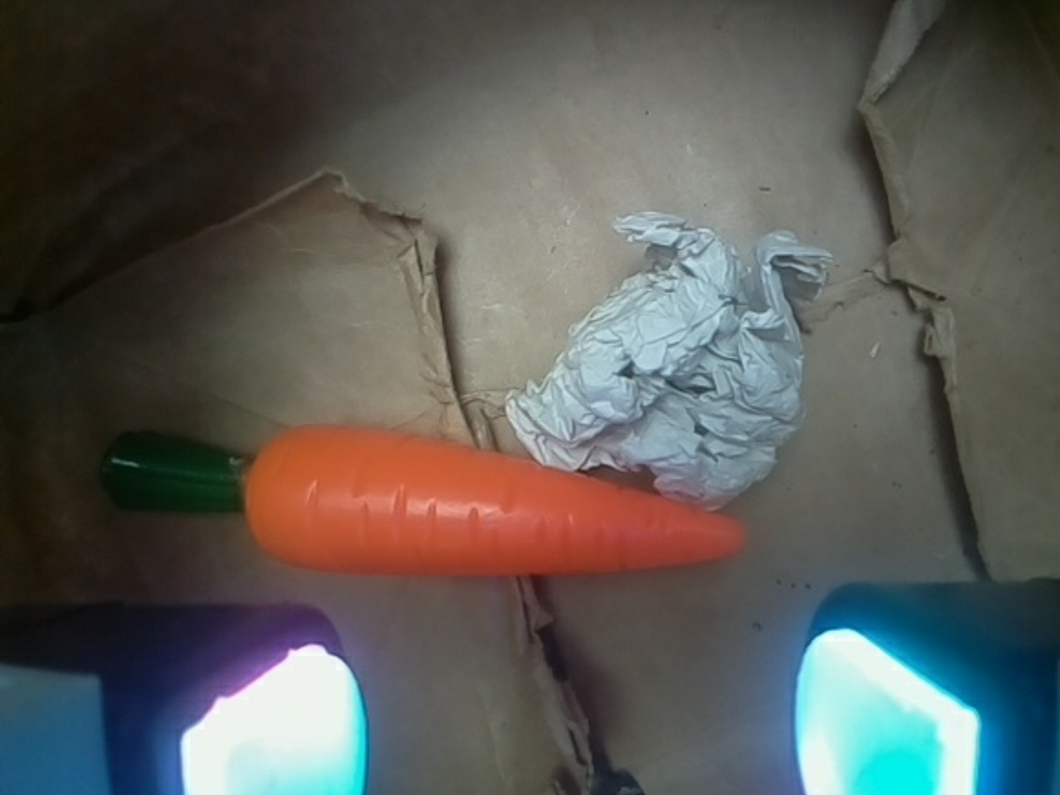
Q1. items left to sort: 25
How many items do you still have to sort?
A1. 25 items

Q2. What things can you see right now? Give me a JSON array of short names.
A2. ["orange toy carrot", "crumpled white paper", "torn brown paper-like surface", "gripper fingers"]

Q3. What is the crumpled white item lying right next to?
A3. It is right next to the toy carrot.

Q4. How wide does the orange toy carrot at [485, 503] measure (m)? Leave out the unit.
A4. 0.024

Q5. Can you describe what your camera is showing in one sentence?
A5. A toy carrot with a green top lies beside a crumpled piece of white paper on a torn, creased brown surface, with my two brightly lit gripper fingers at the bottom of the view.

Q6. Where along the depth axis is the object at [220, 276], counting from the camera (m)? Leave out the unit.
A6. 0.125

